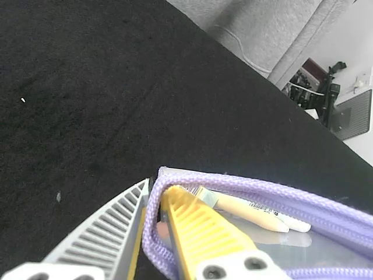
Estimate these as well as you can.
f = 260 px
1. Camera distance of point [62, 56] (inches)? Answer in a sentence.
The distance from the camera to point [62, 56] is 11.8 in.
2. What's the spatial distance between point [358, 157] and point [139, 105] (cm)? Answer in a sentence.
In the real scene, point [358, 157] and point [139, 105] are separated by 37.0 cm, point to point.
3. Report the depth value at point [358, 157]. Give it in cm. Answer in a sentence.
The estimated depth of point [358, 157] from the camera is 43.7 cm.
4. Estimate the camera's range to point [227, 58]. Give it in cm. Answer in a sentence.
Measured from the camera, point [227, 58] is 39.3 cm away.
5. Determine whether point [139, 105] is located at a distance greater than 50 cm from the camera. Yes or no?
No.
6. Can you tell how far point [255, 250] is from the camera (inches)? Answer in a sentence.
The depth of point [255, 250] is 3.1 in.
